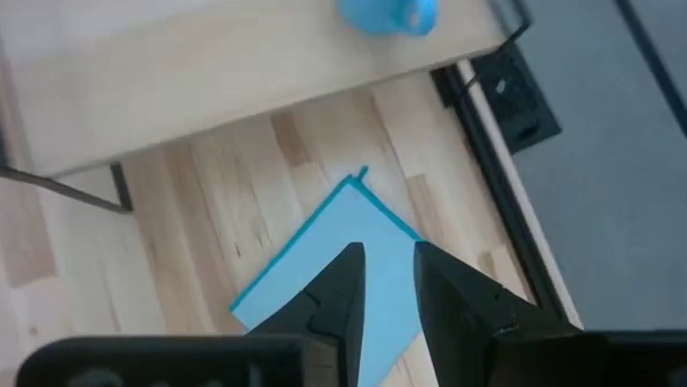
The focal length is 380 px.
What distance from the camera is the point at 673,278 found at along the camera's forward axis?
142.5 cm

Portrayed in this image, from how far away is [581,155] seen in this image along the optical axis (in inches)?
58.56

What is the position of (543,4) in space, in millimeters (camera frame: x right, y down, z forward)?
(876, -827, 1605)

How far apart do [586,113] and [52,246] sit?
176.9cm

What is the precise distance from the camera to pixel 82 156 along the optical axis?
0.282 meters

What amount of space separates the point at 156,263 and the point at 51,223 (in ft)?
0.391

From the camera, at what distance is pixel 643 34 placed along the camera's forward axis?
1.622m

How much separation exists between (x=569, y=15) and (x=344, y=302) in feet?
6.548

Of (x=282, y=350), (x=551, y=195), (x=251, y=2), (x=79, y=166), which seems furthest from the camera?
(x=551, y=195)

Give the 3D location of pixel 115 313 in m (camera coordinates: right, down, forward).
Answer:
(-0.240, 0.126, 0.401)

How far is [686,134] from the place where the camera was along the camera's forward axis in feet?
5.045

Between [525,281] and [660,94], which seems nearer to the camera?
[525,281]

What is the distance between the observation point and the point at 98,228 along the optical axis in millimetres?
415

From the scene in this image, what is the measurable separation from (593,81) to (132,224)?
179.2 centimetres

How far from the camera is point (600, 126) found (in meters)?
1.517

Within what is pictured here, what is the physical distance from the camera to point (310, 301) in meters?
0.069

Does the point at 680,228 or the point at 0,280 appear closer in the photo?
the point at 0,280

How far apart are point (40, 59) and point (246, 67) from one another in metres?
0.156

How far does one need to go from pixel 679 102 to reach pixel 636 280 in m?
0.805

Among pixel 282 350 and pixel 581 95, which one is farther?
pixel 581 95

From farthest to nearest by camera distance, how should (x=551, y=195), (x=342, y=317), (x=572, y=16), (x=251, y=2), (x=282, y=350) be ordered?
(x=572, y=16), (x=551, y=195), (x=251, y=2), (x=342, y=317), (x=282, y=350)

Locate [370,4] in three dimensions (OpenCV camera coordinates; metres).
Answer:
(0.021, -0.143, 0.283)

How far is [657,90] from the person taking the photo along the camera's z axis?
1.570 meters
